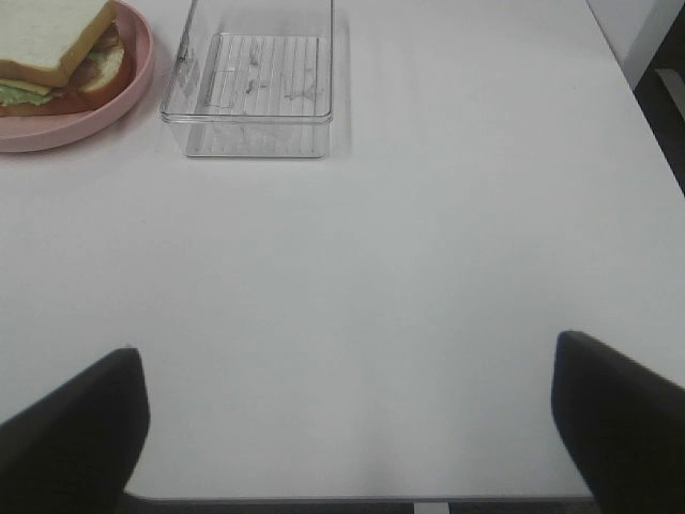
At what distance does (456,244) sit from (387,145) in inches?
4.44

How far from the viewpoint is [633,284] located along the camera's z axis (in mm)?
383

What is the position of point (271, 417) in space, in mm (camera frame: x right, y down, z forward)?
(-44, 109, 327)

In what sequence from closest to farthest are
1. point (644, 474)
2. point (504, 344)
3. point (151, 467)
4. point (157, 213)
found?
point (644, 474) → point (151, 467) → point (504, 344) → point (157, 213)

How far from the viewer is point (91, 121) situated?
44.0cm

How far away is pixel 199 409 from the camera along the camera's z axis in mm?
329

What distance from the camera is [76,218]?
40.9 cm

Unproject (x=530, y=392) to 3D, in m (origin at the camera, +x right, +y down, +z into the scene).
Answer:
(0.117, 0.097, 0.337)

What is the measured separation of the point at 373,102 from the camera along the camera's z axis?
49.0 cm

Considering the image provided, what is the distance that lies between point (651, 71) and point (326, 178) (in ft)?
1.103

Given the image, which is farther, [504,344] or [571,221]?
[571,221]

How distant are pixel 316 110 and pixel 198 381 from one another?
259 mm

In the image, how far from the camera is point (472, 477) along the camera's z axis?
30.9cm

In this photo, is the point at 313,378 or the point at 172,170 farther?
the point at 172,170

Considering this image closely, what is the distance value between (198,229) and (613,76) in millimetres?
410

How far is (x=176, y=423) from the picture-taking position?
1.063ft

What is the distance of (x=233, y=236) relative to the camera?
40.3 centimetres

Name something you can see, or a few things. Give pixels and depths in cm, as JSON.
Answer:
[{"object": "plate", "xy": [97, 119], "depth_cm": 44.4}, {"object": "sandwich", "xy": [59, 48], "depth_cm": 45.3}]
